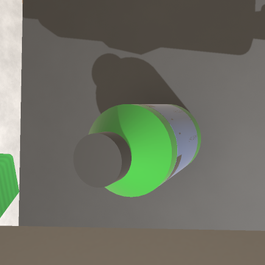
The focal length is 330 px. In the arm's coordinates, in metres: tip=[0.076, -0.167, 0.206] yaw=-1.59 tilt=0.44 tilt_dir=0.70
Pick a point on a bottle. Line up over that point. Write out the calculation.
Bottle: at (137, 147)
Spot straight below the gripper: (231, 131)
Error right in the image ≈ -0.041 m
Error up in the image ≈ -0.002 m
Image right, in the arm's axes = (cos(yaw), sin(yaw)) = (cos(-1.59), sin(-1.59)) = (-0.019, -1.000)
Image up, in the arm's axes = (-sin(yaw), cos(yaw)) = (1.000, -0.019)
Move = error right · image right + error up · image up = -0.041 · (-0.019, -1.000) + (-0.002) · (1.000, -0.019) = (-0.001, 0.041) m
Target = tip + move = (0.076, -0.167) + (-0.001, 0.041) = (0.075, -0.126) m
Length of the move = √((-0.001)² + 0.041²) = 0.041 m
Lined up before moving (within 0.02 m)? 0.041 ≥ 0.02, so no
